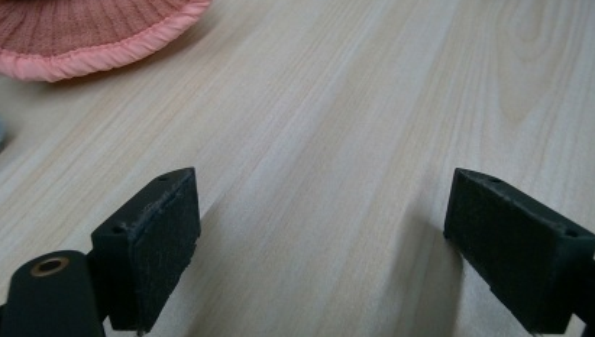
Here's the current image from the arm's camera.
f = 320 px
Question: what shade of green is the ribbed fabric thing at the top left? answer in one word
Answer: pink

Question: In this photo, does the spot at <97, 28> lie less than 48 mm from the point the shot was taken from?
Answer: nope

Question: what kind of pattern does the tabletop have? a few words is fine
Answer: streaky wood grain

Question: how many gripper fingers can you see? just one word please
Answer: two

